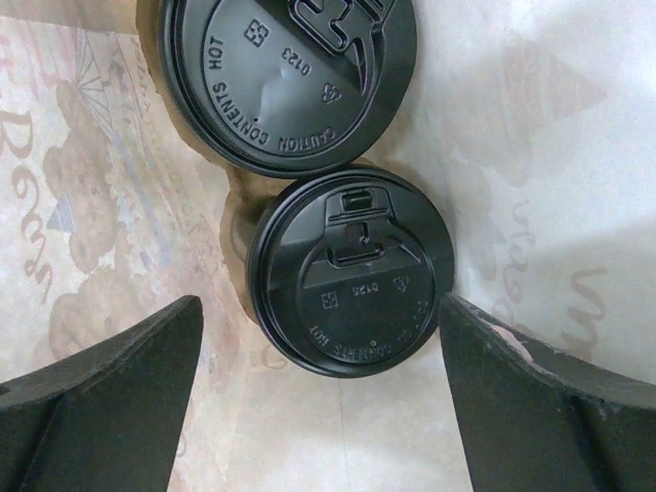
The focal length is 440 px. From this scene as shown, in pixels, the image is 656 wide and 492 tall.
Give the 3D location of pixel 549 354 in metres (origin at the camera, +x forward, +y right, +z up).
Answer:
(0.093, 0.047, -0.023)

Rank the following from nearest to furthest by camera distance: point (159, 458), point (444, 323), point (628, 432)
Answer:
point (628, 432) < point (159, 458) < point (444, 323)

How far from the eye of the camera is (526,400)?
0.279 feet

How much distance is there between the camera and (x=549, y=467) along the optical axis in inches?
3.00

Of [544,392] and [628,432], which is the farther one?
[544,392]

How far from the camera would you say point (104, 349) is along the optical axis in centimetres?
9.6

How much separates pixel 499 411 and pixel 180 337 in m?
0.085

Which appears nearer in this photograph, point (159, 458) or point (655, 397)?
point (655, 397)

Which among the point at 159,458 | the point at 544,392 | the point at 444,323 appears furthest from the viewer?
the point at 444,323

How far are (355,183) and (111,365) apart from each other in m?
0.123

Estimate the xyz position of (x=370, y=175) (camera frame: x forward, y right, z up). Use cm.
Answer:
(18.8, 1.8, 3.0)

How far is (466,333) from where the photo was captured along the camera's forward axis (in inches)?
4.69

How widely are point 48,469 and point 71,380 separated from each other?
1.6cm

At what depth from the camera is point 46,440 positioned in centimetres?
6.5

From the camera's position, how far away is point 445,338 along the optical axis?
14.0 centimetres

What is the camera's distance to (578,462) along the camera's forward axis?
2.67 inches

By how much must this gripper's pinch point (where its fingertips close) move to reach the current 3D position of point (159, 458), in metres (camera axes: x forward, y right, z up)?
(-0.040, -0.039, -0.034)

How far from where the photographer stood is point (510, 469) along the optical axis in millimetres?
92

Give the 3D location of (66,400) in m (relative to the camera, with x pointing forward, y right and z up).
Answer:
(0.070, -0.042, -0.025)

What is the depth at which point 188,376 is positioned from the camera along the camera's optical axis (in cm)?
13.1

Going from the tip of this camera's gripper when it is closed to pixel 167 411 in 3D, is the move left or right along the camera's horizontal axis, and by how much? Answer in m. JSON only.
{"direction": "left", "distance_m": 0.039}

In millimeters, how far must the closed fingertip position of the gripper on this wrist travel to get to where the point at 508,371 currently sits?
70

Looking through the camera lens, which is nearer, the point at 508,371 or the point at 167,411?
the point at 508,371

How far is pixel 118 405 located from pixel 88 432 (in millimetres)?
11

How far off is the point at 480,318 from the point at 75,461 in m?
0.094
